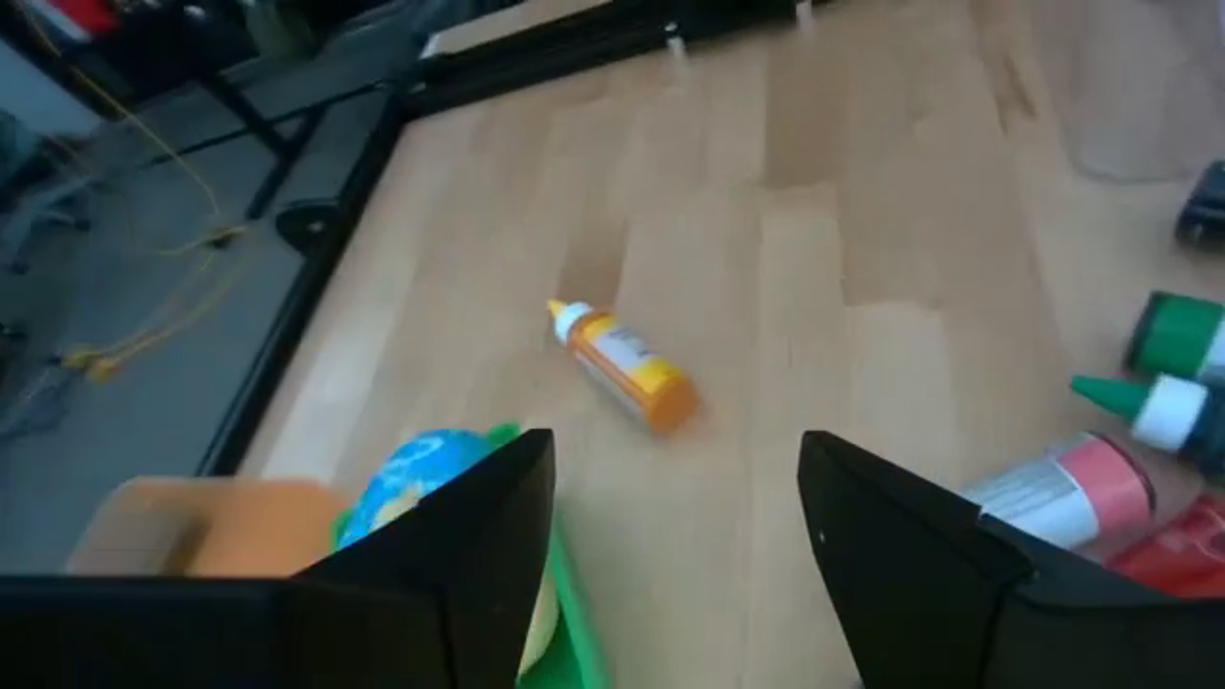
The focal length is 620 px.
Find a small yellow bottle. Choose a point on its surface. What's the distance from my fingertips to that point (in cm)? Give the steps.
Where the fingertips would meet: pixel (675, 459), depth ≈ 11.0 cm
Small yellow bottle: pixel (623, 368), depth ≈ 33.0 cm
Ahead = object depth - fingertip depth = 33.0 - 11.0 = 22.0 cm
Right of the fingertips ≈ -0.7 cm
Down from the fingertips ≈ -1.0 cm
Straight-line distance = √(ahead² + right² + down²) = √(22.0² + (-0.7)² + (-1.0)²) = 22.0 cm
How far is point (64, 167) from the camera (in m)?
3.607
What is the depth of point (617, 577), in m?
0.305
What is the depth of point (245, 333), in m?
2.099
